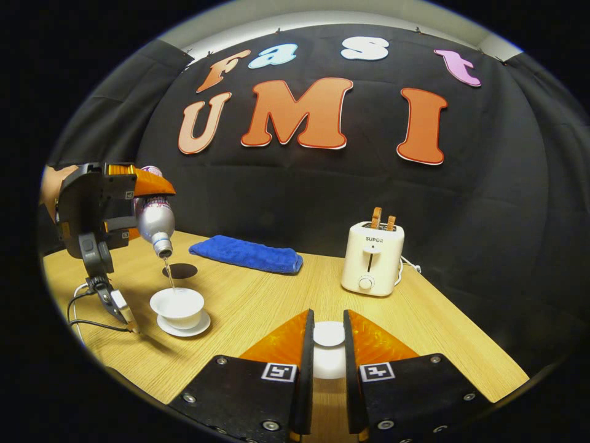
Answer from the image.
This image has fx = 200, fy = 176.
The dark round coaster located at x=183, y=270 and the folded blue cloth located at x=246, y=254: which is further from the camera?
folded blue cloth
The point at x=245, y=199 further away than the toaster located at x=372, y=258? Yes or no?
yes
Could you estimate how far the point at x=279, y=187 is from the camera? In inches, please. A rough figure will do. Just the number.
25
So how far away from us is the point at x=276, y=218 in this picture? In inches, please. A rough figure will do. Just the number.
26
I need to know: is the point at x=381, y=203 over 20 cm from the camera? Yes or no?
yes
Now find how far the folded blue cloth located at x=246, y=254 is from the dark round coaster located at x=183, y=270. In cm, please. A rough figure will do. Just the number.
20
